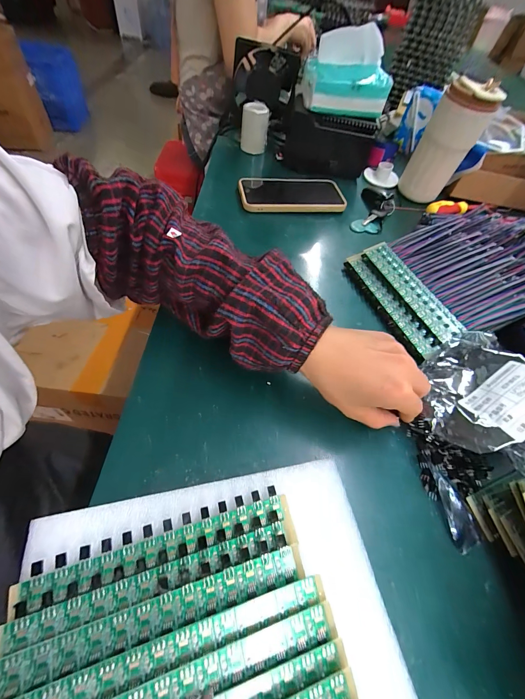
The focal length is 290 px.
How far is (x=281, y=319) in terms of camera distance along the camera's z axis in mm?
219

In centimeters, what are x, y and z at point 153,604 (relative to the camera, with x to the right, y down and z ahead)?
(-6.1, 14.2, 16.2)

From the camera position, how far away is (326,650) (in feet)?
0.51

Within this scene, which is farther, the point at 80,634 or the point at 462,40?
the point at 462,40

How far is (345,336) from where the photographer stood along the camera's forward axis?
239mm

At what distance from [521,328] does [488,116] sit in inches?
12.41

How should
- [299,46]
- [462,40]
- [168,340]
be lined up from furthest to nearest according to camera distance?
[299,46] > [462,40] > [168,340]

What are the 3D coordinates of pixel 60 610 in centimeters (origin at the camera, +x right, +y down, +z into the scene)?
(-11.0, 14.3, 15.9)

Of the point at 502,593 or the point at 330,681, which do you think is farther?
the point at 502,593

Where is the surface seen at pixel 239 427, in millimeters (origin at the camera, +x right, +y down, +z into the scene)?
(-20, 68, 255)

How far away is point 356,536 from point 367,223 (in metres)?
0.43

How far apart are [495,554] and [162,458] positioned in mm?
268

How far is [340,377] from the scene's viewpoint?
0.729ft

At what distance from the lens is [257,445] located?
248 mm

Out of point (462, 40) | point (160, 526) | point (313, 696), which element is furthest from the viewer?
point (462, 40)

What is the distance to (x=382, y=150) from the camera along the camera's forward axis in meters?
0.53

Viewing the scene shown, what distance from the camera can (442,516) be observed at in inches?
9.24

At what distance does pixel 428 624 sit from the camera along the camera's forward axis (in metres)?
0.20

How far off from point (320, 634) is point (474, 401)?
0.21 meters

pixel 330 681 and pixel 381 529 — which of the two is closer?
pixel 330 681

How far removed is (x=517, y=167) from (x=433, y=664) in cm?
70.2

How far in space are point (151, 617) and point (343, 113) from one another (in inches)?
25.06

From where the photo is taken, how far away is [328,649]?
0.514ft
